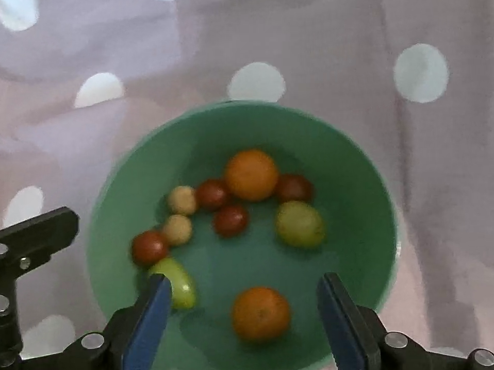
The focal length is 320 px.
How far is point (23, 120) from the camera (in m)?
0.34
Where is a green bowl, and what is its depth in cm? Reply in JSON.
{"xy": [186, 152], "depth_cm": 26.8}
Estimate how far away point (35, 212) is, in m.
0.31
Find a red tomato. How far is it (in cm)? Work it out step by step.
Pixel: (229, 221)
Edge pixels: (214, 229), (247, 212)
Size in pixels = √((247 − 214)² + (229 − 212)²) = 37 px
True size ≈ 3.2 cm
Distance = focal length × true size ÷ size in pixels = 320 × 3.2 ÷ 37 = 27.7 cm
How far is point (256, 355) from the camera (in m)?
0.21
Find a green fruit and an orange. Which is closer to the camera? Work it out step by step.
Green fruit: pixel (298, 224), depth ≈ 23.9 cm
Orange: pixel (261, 312), depth ≈ 20.1 cm
Comparison: 20.1 < 23.9
Closer to the camera: orange
